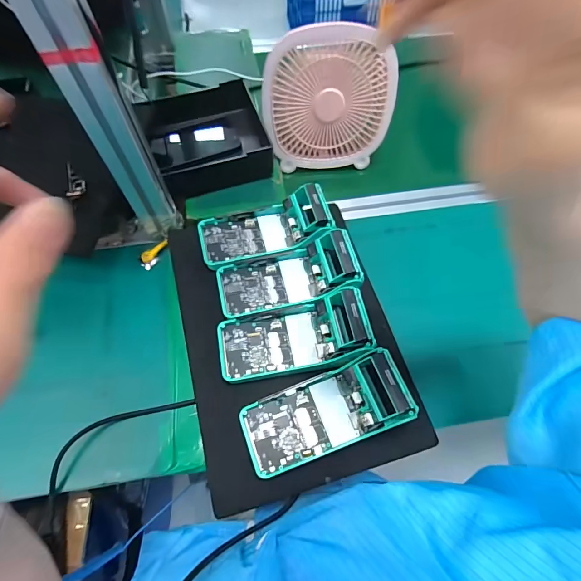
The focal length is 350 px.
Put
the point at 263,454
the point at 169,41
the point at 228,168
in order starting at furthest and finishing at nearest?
the point at 169,41
the point at 228,168
the point at 263,454

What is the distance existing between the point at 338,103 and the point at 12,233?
1.548ft

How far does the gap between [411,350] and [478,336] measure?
8.9 centimetres

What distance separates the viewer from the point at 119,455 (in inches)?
15.07

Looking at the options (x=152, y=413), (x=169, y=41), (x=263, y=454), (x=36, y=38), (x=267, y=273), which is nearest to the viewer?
(x=36, y=38)

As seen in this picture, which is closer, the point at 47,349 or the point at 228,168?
the point at 47,349

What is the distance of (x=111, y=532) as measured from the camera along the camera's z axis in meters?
0.61

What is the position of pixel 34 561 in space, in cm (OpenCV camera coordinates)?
(-16.8, 17.8, 22.9)

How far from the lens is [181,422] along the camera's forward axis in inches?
15.60

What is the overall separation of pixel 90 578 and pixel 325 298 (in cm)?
63.7

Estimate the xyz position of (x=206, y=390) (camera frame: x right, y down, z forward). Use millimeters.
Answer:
(-94, 113, 394)

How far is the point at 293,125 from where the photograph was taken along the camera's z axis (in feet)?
1.71

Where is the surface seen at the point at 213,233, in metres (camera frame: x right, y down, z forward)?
(-0.105, -0.078, 0.478)

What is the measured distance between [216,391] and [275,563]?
0.624 feet

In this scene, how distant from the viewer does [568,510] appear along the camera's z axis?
0.599 ft

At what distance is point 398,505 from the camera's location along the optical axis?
23.8cm

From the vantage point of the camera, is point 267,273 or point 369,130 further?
point 369,130

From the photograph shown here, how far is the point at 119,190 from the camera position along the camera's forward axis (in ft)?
1.35

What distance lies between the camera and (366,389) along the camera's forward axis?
377 mm

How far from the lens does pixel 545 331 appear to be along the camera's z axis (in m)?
0.28

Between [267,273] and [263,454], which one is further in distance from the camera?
[267,273]

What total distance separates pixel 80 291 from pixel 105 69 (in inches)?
10.59

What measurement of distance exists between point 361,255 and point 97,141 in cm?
35.8
